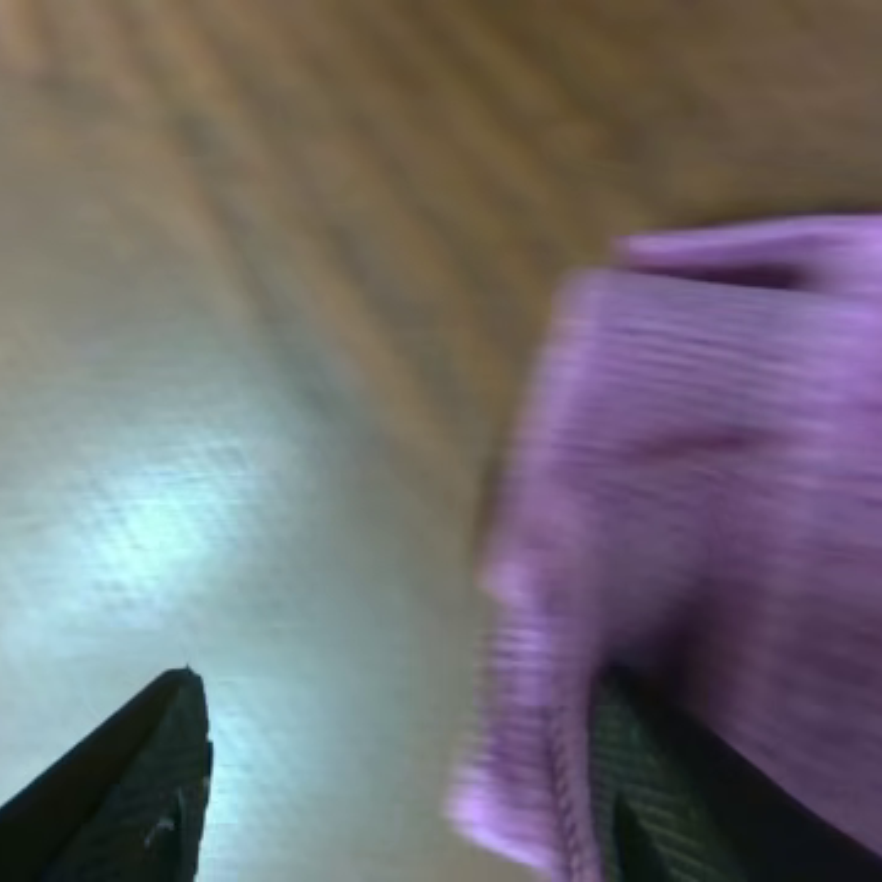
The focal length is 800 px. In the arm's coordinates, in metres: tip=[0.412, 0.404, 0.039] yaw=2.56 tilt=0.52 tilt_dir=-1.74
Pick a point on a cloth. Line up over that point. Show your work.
Cloth: pixel (839, 523)
Going straight down, the gripper lands at: (445, 648)
Error right in the picture ≈ 0.061 m
Error up in the picture ≈ 0.023 m
Picture right, in the arm's axes = (cos(yaw), sin(yaw)) = (cos(2.56), sin(2.56)) = (-0.836, 0.549)
Picture up, in the arm's axes = (-sin(yaw), cos(yaw)) = (-0.549, -0.836)
Move = error right × picture right + error up × picture up = 0.061 × (-0.836, 0.549) + 0.023 × (-0.549, -0.836) = (-0.064, 0.014) m
Goal = tip + move = (0.412, 0.404) + (-0.064, 0.014) = (0.348, 0.418) m
Distance to move = √((-0.064)² + 0.014²) = 0.066 m
Lined up to begin with (within 0.02 m)? 0.066 ≥ 0.02, so no
